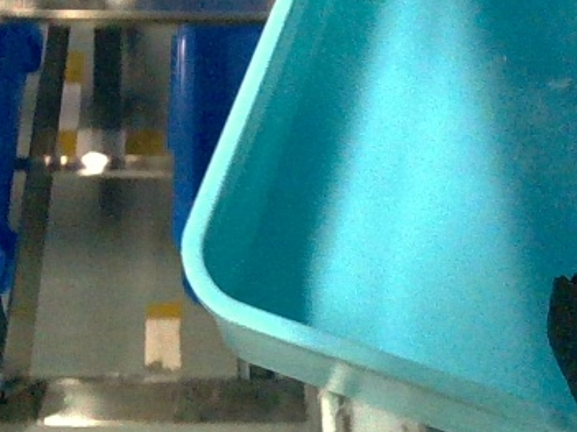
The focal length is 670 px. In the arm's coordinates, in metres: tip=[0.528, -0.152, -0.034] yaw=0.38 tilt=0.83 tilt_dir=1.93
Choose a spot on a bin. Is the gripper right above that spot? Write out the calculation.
Bin: at (493, 58)
Where the gripper would land: (274, 311)
Offset right in the image: about 0.105 m
Offset up in the image: about 0.108 m
Image right, in the arm's axes = (cos(yaw), sin(yaw)) = (cos(0.38), sin(0.38)) = (0.929, 0.371)
Image up, in the arm's axes = (-sin(yaw), cos(yaw)) = (-0.371, 0.929)
Move = offset right * image right + offset up * image up = 0.105 * (0.929, 0.371) + 0.108 * (-0.371, 0.929) = (0.057, 0.139) m
Target = tip + move = (0.528, -0.152) + (0.057, 0.139) = (0.585, -0.013) m
Distance to move = sqrt(0.057^2 + 0.139^2) = 0.150 m
Lined up (within 0.02 m)? 0.150 >= 0.02, so no
